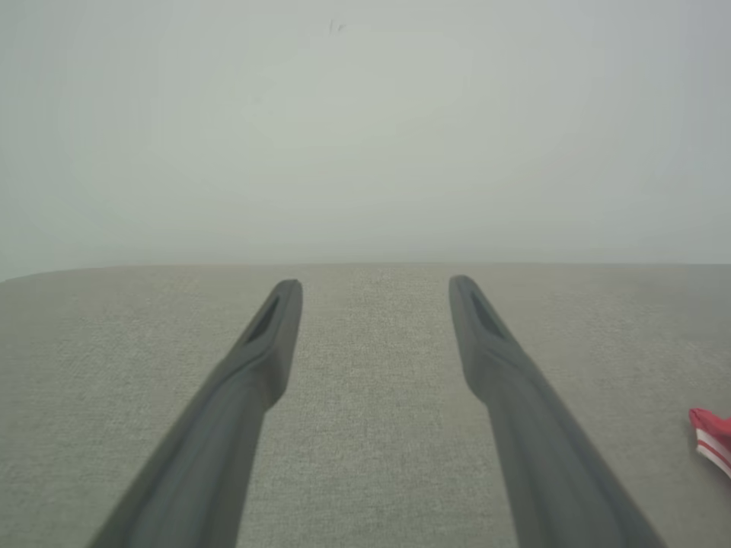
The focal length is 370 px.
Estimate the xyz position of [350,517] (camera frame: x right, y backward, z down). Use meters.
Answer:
(-0.008, -0.194, 0.125)

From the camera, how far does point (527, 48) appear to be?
477mm

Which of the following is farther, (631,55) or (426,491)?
(631,55)

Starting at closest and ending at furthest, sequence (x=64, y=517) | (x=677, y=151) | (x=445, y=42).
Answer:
(x=64, y=517)
(x=445, y=42)
(x=677, y=151)

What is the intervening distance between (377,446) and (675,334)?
29.1 centimetres

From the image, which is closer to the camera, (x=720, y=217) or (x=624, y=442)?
(x=624, y=442)

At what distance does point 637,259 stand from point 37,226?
40.09 inches

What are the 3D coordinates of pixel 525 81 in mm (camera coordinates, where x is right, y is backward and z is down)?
(224, -498, -273)

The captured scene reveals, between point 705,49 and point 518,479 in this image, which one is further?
point 705,49

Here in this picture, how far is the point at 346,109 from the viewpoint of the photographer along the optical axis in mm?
512

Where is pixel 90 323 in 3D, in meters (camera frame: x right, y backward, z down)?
(-0.239, -0.338, 0.043)

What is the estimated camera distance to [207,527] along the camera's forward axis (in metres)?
0.058

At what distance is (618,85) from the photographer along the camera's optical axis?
0.503 meters

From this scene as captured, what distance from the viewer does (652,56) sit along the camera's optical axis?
484 millimetres

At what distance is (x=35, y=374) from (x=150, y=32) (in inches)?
16.47

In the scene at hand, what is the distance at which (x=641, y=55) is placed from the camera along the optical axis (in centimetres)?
48.4

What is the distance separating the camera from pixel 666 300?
1.207ft

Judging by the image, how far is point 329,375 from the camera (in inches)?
10.89

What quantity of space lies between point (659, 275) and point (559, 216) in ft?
0.703

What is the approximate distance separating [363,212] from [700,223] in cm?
61.6

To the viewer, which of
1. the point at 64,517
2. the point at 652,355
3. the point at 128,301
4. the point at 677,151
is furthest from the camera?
the point at 677,151

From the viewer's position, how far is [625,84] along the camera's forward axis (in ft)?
1.652

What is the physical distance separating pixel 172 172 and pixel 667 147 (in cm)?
77.0
